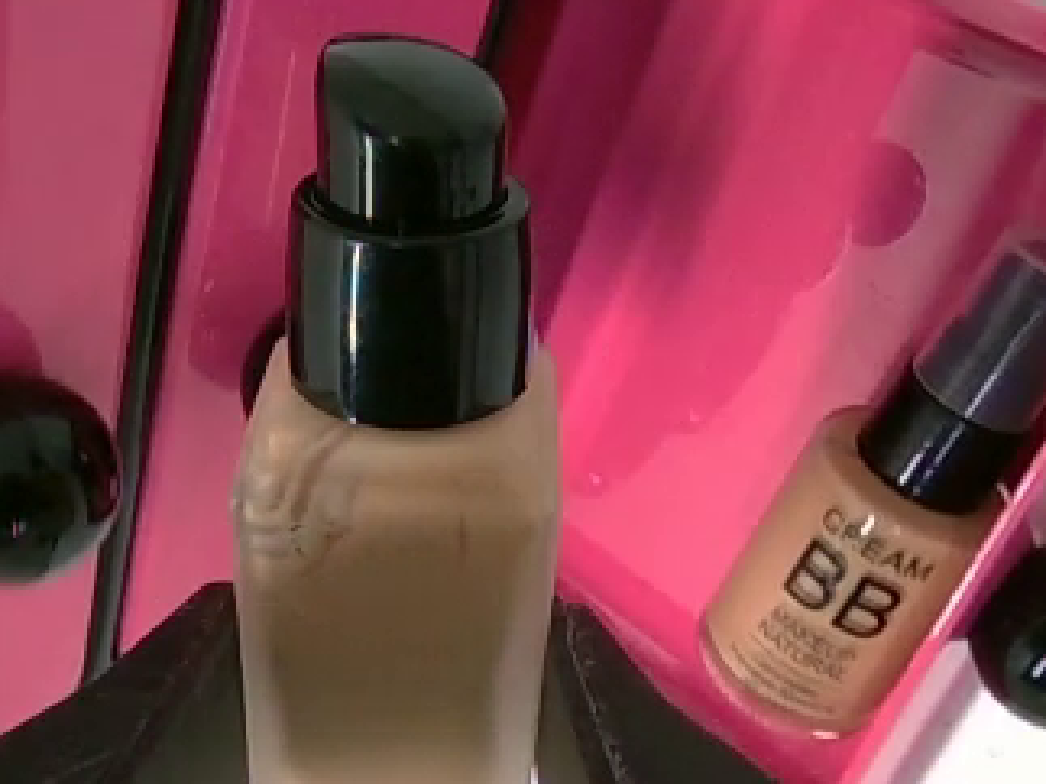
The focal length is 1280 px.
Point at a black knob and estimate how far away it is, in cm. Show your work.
Location: (4, 458)
Edges: (9, 377), (9, 581)
Span in pixels = 581 - 377 = 204 px
Real span ≈ 2.9 cm
Distance = focal length × real span / span in pixels = 1280 × 2.9 / 204 = 18.2 cm
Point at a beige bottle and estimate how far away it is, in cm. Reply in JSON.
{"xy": [869, 539], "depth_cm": 20.5}
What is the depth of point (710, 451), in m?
0.268
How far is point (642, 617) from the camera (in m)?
0.292
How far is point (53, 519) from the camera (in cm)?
17.6
